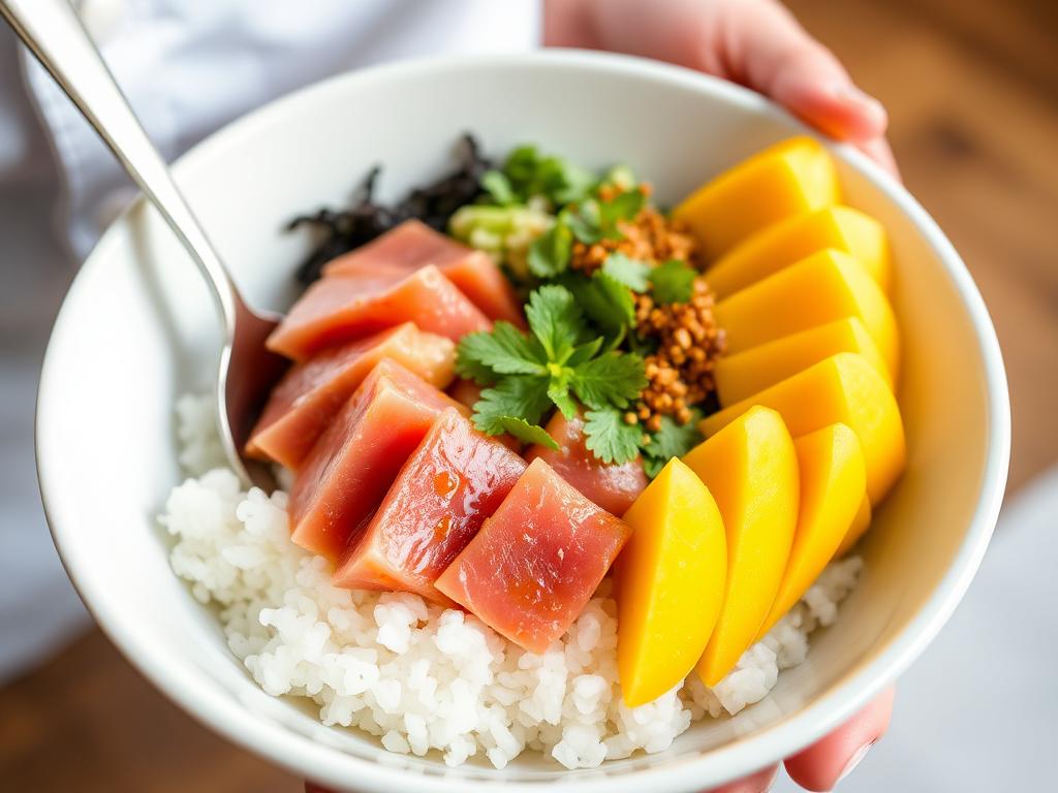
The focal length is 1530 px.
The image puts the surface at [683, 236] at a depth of 33 centimeters.
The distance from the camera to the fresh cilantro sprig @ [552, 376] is 30 centimeters.
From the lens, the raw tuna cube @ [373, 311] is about 31 centimeters away.
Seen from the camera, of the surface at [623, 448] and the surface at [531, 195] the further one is the surface at [531, 195].
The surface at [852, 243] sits 31 centimeters from the camera.
